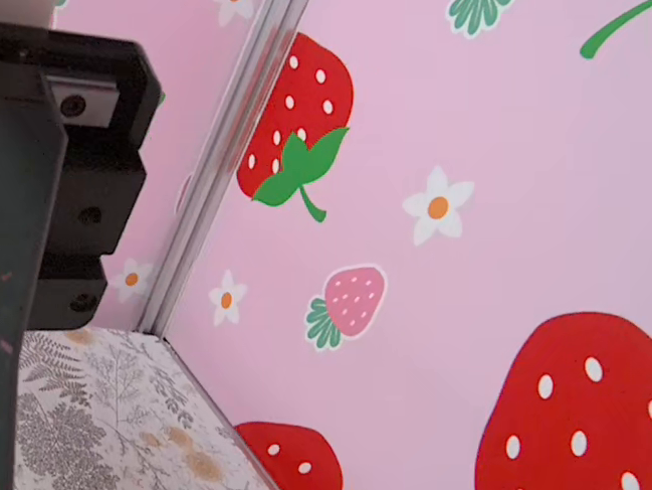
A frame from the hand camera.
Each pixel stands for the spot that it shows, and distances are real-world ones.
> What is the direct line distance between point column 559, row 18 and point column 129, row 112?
53.9 cm
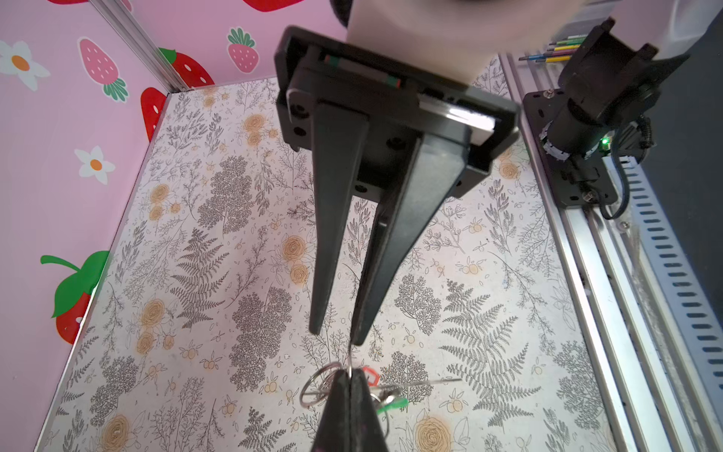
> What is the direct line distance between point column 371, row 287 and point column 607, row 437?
35.6 cm
